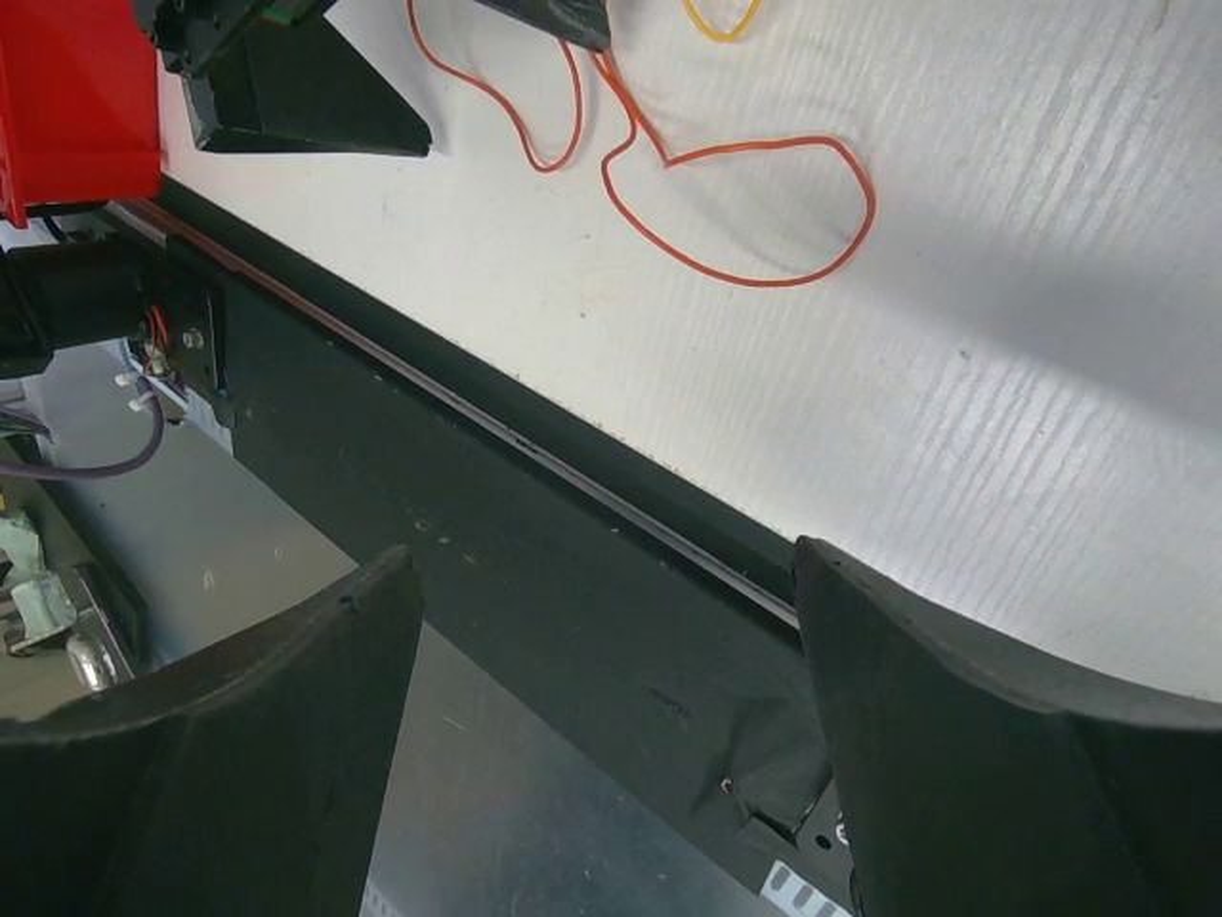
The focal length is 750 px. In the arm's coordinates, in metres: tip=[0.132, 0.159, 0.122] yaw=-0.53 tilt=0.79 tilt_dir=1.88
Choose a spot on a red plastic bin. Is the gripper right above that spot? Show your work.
Red plastic bin: at (79, 65)
Going straight down, the gripper lands at: (829, 412)
Offset right in the picture ≈ -0.385 m
Offset up in the picture ≈ 0.122 m
Picture right, in the arm's axes = (cos(yaw), sin(yaw)) = (cos(-0.53), sin(-0.53)) = (0.863, -0.506)
Picture up, in the arm's axes = (-sin(yaw), cos(yaw)) = (0.506, 0.863)
Move = offset right * picture right + offset up * picture up = -0.385 * (0.863, -0.506) + 0.122 * (0.506, 0.863) = (-0.271, 0.300) m
New position = tip + move = (0.132, 0.159) + (-0.271, 0.300) = (-0.139, 0.459) m
Distance to move = sqrt((-0.271)^2 + 0.300^2) = 0.404 m
Lined up (within 0.02 m)? 0.404 >= 0.02, so no
